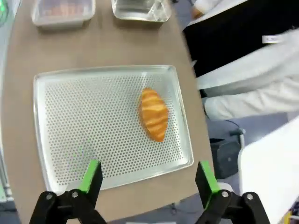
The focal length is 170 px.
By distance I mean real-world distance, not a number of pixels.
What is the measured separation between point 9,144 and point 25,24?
0.366m

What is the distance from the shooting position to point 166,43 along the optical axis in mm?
533

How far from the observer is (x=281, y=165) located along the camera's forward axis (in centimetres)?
69.3

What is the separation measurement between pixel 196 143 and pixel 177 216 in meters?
1.214

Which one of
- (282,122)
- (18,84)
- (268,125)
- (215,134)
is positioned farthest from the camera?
(282,122)

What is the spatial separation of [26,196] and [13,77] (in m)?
0.313

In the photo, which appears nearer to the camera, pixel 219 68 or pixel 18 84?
pixel 18 84

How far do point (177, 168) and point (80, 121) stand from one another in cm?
28.9

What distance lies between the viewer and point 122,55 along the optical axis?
46.8 centimetres

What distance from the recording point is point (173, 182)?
1.493 feet

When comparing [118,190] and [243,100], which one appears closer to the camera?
[118,190]

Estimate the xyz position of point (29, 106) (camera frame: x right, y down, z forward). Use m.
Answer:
(-0.304, -0.023, 0.351)

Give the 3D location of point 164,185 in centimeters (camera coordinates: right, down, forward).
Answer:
(4.1, 19.6, 44.5)

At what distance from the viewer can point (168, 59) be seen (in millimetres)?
521

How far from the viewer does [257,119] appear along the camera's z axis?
6.479 ft

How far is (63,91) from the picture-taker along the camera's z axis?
1.278 feet

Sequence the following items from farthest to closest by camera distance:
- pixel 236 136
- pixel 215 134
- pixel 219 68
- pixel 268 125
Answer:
pixel 268 125 → pixel 236 136 → pixel 215 134 → pixel 219 68

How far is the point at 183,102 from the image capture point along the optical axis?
1.680 feet

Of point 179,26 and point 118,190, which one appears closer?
point 118,190

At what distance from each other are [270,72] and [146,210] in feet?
1.758

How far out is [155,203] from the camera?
426 millimetres

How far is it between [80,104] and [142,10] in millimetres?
398

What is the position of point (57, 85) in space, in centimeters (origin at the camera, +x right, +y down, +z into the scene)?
(-23.8, -7.6, 38.6)
